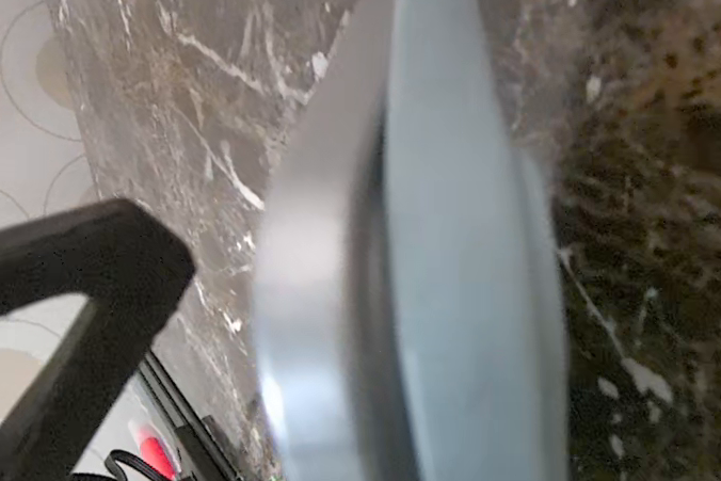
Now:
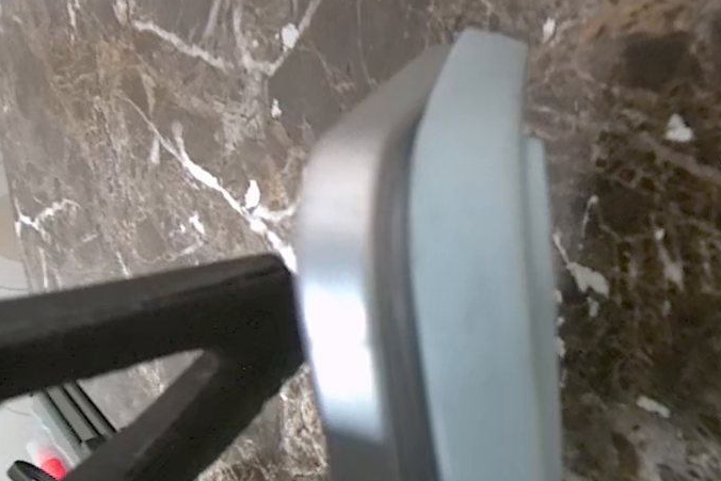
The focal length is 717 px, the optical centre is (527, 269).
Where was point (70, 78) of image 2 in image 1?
[131, 84]
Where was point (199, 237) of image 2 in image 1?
[253, 257]
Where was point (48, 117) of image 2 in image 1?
[117, 119]
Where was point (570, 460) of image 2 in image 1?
out of view
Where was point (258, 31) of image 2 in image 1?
[290, 56]
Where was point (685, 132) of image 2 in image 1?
out of view
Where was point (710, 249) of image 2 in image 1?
out of view
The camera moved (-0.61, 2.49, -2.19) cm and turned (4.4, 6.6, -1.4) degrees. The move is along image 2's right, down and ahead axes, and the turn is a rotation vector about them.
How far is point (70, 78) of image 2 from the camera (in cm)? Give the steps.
Same point in image 1: (131, 84)
Lens distortion: small, but non-square pixels can throw off triangulation
Estimated depth ≈ 36.2 cm
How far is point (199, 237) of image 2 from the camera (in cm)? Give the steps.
Same point in image 1: (253, 257)
Lens distortion: small
Corrected for the turn = (253, 257) rotated by (-4.4, -6.6, 1.4) degrees = (153, 305)
Parallax in y = 305 − 237 = 68 px
Pixels from centre = 305 − 269 = 36 px
Depth = (focal length × move down − pixels from centre × move ahead) ÷ parallax = (717 × 2.49 − 36 × (-2.19)) ÷ 68 = (1785.33 − (-78.84)) ÷ 68 = 1864.17 ÷ 68 = 27.4 cm
